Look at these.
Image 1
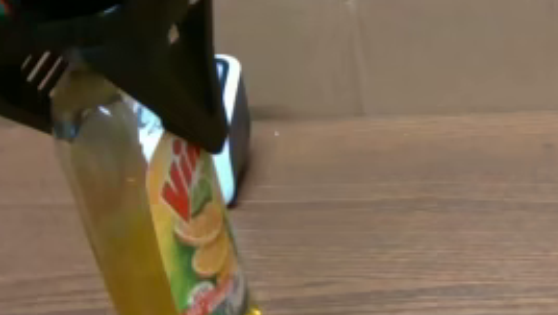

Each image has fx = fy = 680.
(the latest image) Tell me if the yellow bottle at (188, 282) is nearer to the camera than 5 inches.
No
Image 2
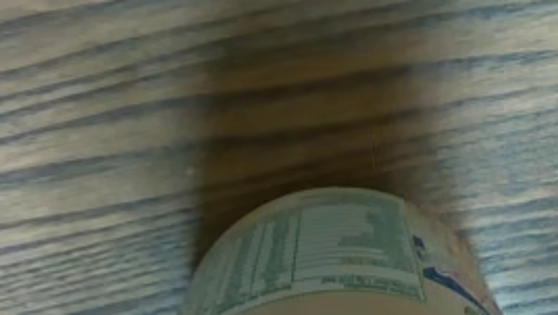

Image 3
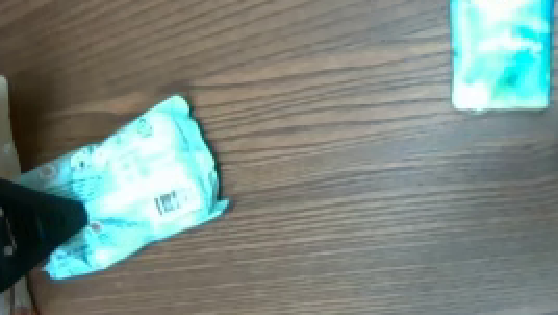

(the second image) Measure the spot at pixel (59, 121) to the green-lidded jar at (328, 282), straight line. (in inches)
2.9 inches
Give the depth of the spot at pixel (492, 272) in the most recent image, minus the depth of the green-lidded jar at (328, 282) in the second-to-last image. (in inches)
10.8 inches
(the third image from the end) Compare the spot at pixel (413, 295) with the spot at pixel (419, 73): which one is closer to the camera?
The spot at pixel (413, 295)
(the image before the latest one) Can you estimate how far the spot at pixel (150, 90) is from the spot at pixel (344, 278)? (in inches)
2.5 inches
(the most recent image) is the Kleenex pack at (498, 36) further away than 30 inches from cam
No
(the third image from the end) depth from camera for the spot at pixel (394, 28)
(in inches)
23.8 inches
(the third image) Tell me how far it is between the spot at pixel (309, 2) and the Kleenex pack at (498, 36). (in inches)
4.6 inches
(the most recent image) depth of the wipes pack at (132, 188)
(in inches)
16.6 inches
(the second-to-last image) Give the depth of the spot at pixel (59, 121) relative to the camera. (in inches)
5.7 inches
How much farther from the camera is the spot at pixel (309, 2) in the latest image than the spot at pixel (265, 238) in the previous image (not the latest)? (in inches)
10.9 inches
